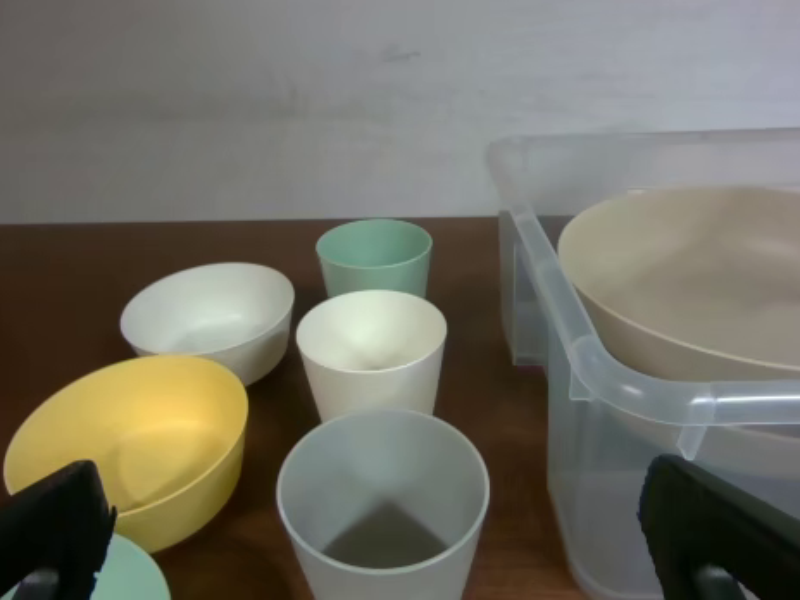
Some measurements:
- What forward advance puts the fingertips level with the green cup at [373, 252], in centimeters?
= 31.0
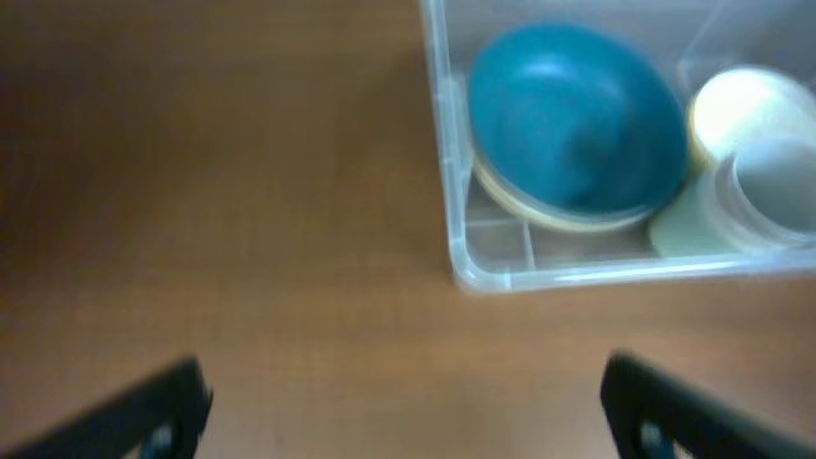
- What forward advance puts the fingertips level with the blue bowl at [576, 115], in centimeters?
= 35.2
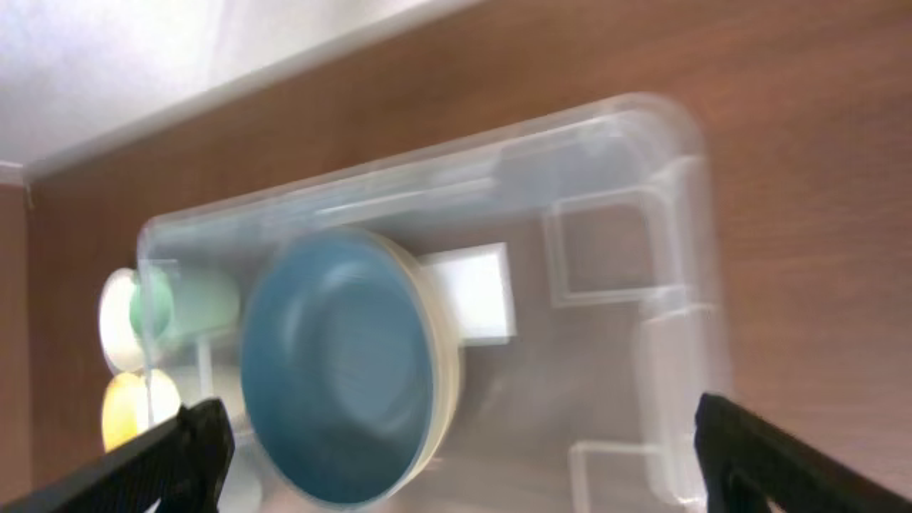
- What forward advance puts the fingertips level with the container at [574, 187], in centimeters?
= 25.3
